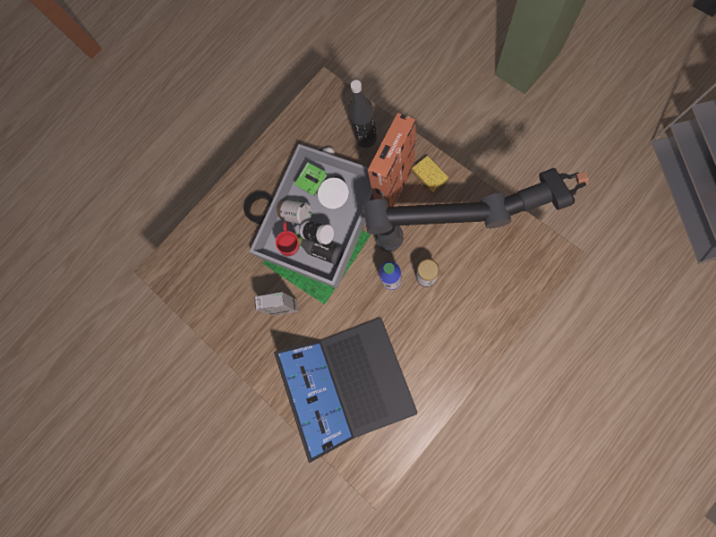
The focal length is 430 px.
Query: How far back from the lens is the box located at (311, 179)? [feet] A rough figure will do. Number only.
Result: 5
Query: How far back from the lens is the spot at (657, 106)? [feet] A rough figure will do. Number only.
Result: 7
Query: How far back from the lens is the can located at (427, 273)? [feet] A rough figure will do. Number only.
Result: 4
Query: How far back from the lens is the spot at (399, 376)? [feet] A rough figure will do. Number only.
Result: 4
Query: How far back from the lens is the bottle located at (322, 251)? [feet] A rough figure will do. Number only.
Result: 5
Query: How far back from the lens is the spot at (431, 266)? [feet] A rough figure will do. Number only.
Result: 4
